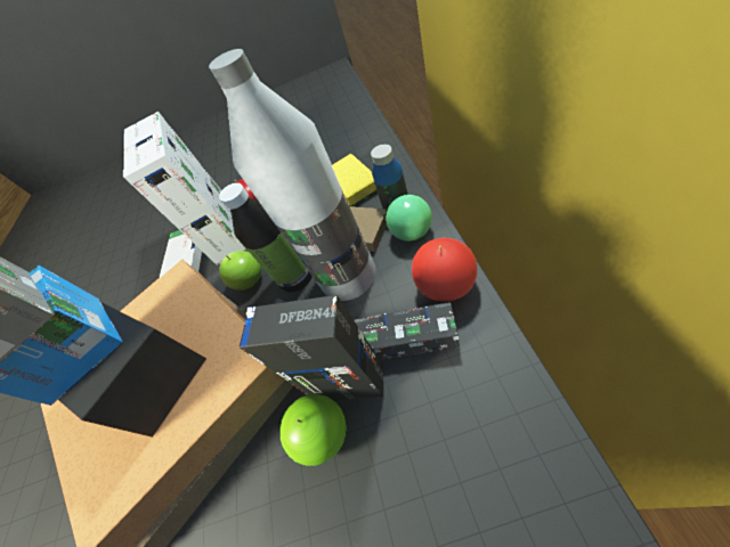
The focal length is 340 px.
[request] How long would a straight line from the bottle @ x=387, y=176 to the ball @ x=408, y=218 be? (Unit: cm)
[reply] About 7.7 cm.
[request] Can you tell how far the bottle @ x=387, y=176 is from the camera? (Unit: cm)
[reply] About 49.4 cm.
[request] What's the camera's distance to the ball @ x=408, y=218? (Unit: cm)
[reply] About 46.7 cm.
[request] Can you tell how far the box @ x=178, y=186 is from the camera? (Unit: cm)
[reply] About 48.8 cm.
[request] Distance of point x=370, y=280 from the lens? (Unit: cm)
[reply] About 48.4 cm.
